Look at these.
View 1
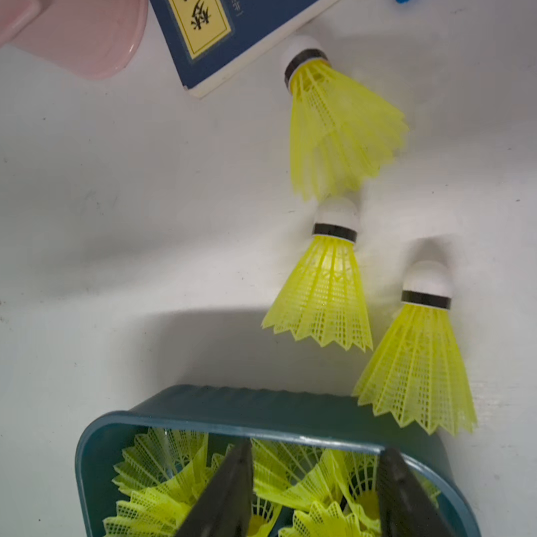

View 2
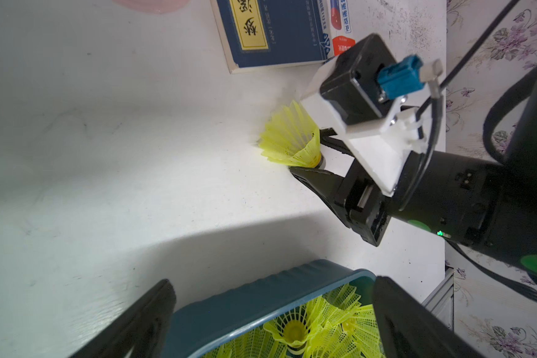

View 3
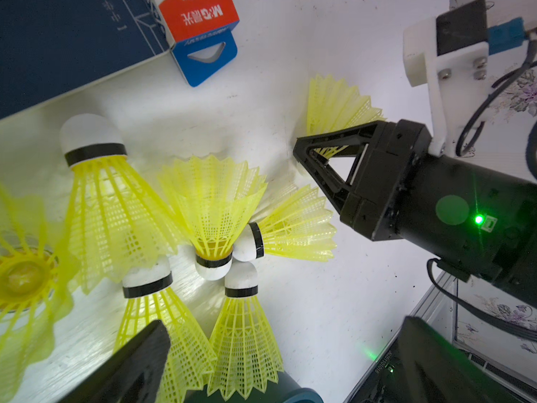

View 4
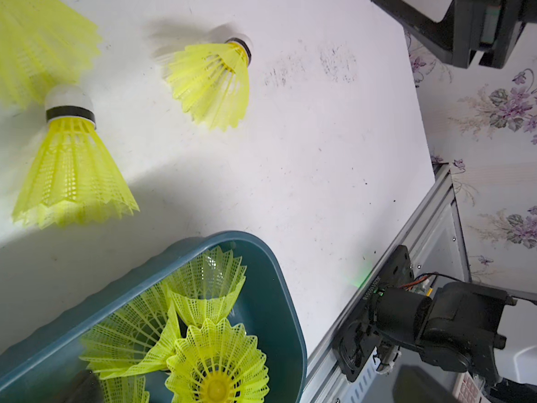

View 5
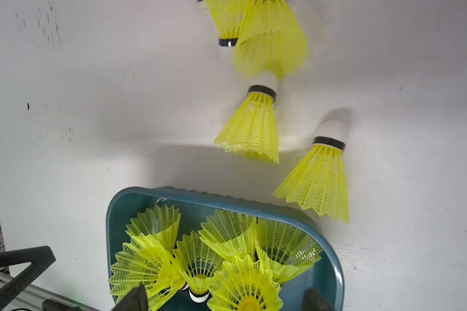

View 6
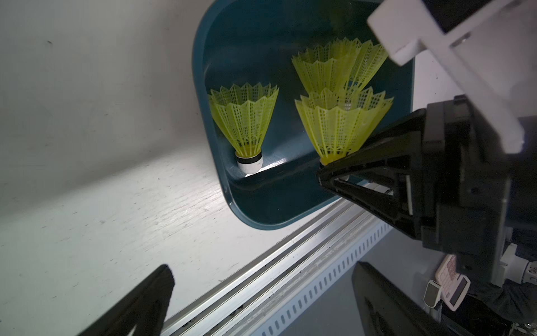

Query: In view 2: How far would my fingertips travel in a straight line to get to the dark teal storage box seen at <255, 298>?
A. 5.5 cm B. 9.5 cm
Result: B
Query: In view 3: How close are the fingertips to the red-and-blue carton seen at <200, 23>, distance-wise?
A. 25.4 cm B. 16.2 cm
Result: B
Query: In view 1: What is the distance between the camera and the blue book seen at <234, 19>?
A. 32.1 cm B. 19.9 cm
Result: B
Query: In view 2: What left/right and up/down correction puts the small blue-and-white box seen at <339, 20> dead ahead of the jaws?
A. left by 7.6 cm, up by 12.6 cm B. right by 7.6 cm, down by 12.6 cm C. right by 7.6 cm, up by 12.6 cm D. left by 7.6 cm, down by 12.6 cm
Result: C
